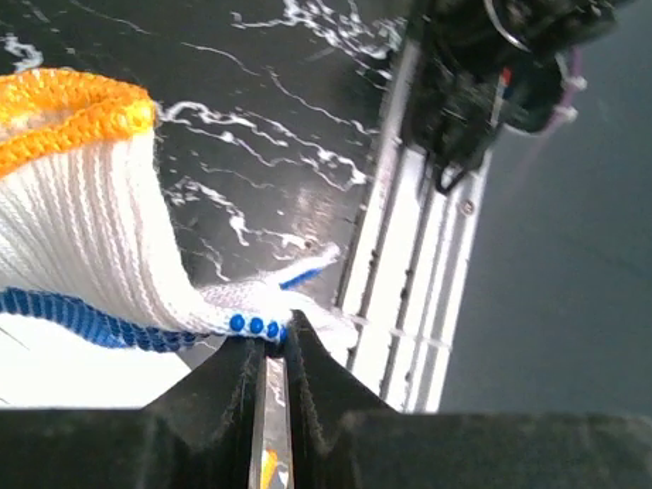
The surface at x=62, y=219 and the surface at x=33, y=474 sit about 7.8cm from each other.
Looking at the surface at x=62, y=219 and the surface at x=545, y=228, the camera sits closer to the surface at x=62, y=219.
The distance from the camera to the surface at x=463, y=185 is 43.1cm.
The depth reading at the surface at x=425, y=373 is 39.5cm.
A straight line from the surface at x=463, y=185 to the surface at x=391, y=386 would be 16.1cm long.
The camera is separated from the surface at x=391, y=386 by 38.4cm.
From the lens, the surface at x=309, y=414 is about 7.9cm away.
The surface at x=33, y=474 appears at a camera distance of 3.0cm.
